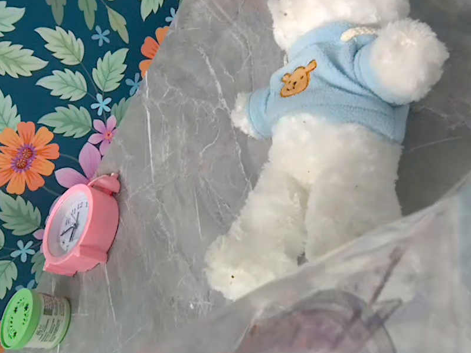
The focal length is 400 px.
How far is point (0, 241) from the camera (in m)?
0.616
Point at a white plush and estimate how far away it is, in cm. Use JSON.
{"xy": [322, 195], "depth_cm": 28.1}
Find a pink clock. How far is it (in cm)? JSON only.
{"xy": [82, 222], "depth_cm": 51.7}
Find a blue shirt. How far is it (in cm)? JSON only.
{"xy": [326, 84], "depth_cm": 29.7}
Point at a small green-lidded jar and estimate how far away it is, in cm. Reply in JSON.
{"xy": [35, 317], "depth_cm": 48.6}
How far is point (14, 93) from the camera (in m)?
0.578
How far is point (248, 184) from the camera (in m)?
0.435
